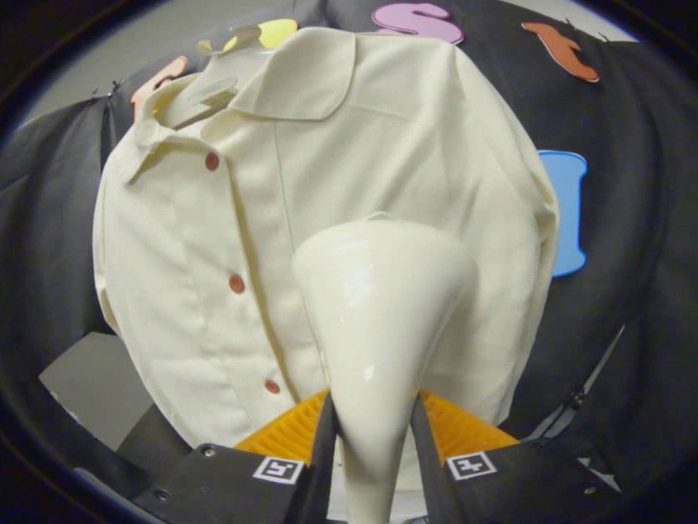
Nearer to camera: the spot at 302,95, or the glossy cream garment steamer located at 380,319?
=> The glossy cream garment steamer located at 380,319.
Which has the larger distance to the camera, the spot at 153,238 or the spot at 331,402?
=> The spot at 153,238.
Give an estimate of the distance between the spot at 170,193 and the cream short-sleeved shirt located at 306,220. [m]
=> 0.123 m.
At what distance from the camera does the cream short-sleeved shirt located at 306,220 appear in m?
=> 0.174 m.
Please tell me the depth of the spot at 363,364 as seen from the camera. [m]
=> 0.117 m.
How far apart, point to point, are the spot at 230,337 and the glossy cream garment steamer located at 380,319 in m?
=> 0.135 m.
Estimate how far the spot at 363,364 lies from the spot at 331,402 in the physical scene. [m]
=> 0.030 m.
